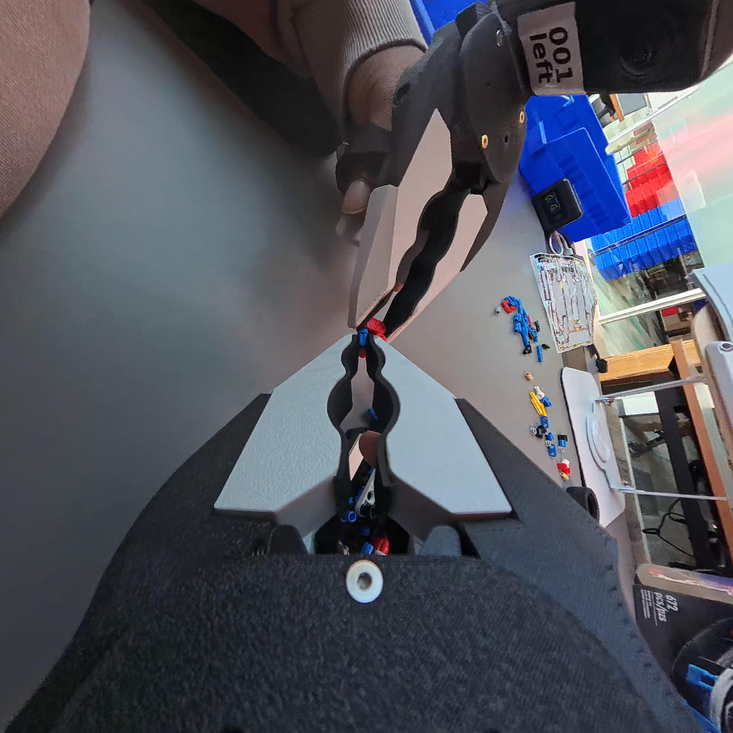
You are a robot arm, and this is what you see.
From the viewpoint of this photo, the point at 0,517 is 100mm away.
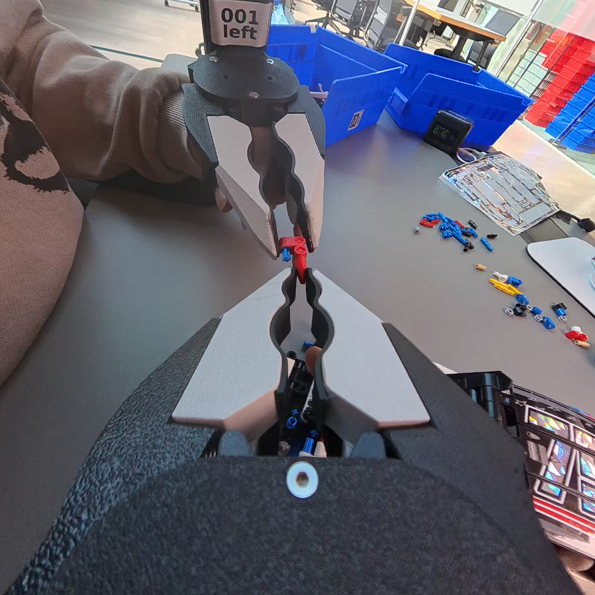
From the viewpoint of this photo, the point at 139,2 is 3261mm away.
